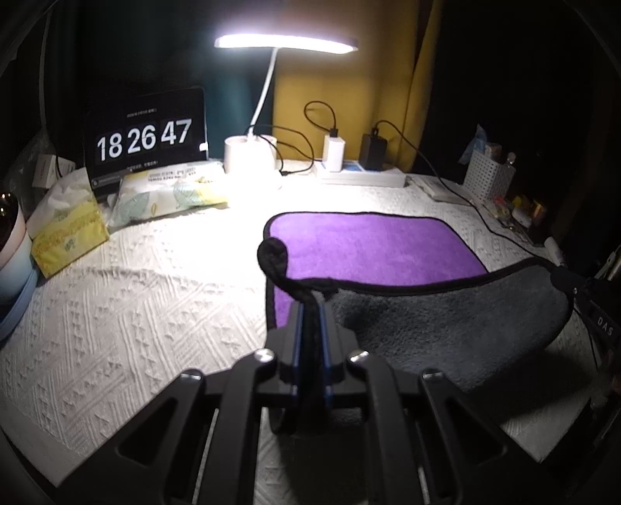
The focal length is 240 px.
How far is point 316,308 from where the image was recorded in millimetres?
126

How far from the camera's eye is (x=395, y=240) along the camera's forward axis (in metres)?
0.305

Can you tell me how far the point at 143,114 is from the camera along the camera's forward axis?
0.298 metres

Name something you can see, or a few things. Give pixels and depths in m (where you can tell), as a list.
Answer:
- lit desk lamp (285, 43)
- towel (373, 249): 0.285 m
- tablet clock (146, 134): 0.312 m

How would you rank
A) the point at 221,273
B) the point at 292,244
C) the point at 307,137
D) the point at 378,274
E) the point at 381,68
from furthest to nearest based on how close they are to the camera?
the point at 307,137 > the point at 381,68 > the point at 292,244 > the point at 378,274 > the point at 221,273

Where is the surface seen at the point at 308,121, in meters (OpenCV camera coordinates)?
(-0.002, -0.254, 0.420)

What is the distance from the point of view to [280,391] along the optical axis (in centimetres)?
6.7

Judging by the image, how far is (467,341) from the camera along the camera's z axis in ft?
0.415

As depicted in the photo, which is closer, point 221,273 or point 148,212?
point 221,273

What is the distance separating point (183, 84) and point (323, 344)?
0.491 metres

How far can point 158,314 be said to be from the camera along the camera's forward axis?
0.600 feet

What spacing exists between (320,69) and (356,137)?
159mm

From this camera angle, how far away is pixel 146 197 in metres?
0.254

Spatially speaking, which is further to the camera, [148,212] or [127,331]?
[148,212]

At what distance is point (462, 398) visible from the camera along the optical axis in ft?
0.174

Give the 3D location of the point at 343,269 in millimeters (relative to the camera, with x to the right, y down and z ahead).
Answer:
(37, 20, 253)

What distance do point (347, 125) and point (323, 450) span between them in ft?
1.630

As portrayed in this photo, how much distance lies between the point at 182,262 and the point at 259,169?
228 millimetres
